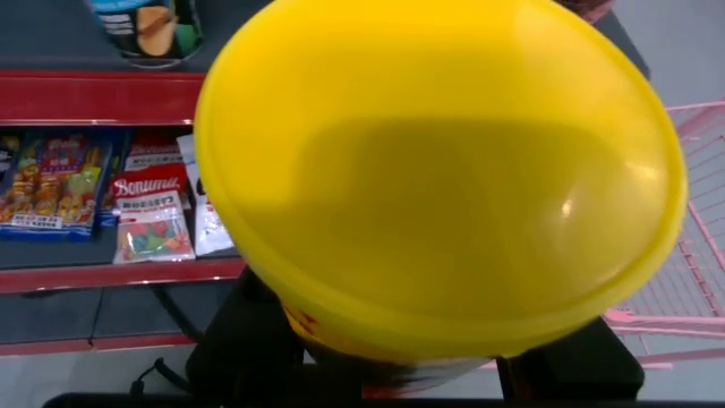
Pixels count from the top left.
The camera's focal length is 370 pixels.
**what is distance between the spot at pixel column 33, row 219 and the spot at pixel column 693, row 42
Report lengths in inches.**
I get 113 in.

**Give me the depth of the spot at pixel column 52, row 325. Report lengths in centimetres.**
It's roughly 92 cm from the lens.

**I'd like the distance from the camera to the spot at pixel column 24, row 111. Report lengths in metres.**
Close to 0.28 m.

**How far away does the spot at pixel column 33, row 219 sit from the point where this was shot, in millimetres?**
The spot at pixel column 33, row 219 sits about 606 mm away.

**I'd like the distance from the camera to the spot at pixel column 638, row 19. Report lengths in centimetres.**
It's 207 cm away.

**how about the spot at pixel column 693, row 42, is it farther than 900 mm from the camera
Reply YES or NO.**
YES

